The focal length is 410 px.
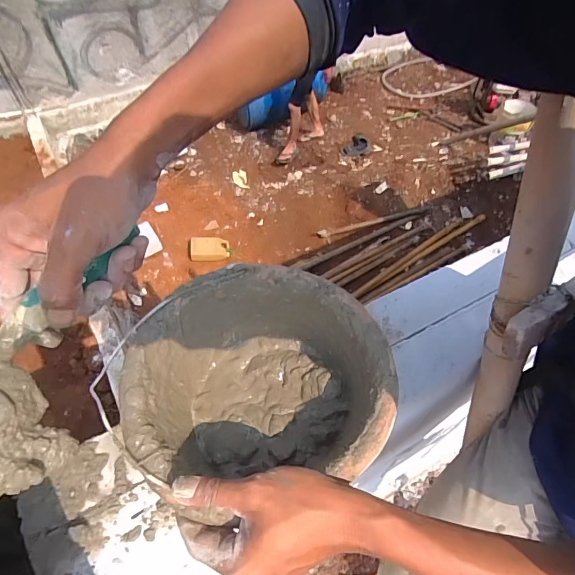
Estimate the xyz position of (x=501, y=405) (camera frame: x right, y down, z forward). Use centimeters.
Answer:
(30.5, 16.9, 58.2)

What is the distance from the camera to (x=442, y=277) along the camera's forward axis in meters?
0.65

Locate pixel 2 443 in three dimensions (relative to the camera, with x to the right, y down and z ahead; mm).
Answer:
(-182, 100, 261)

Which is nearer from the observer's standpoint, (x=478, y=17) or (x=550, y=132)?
(x=478, y=17)

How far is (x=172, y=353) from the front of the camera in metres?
0.44

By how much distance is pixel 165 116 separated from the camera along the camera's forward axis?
0.27 meters

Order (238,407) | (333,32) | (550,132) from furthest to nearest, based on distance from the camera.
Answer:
(238,407) → (550,132) → (333,32)

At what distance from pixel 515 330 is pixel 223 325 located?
0.32 meters

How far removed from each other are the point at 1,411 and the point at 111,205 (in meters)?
0.15

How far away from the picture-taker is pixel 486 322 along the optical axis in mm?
596

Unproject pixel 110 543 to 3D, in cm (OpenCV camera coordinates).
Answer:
(-19.1, 27.6, 43.9)

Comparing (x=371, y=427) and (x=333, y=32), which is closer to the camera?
(x=333, y=32)

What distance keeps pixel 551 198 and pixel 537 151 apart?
0.05 meters

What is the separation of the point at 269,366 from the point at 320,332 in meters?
0.08

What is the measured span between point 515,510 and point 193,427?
43.9 cm

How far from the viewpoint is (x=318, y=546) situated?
286 millimetres

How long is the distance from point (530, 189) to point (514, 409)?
337 mm

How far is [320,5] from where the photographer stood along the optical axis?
302mm

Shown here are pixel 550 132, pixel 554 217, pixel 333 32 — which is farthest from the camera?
pixel 554 217

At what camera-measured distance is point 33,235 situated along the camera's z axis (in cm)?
24.9

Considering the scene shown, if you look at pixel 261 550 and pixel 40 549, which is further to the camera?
pixel 40 549

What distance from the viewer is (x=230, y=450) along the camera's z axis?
1.415 feet

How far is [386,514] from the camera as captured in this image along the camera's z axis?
0.29 meters
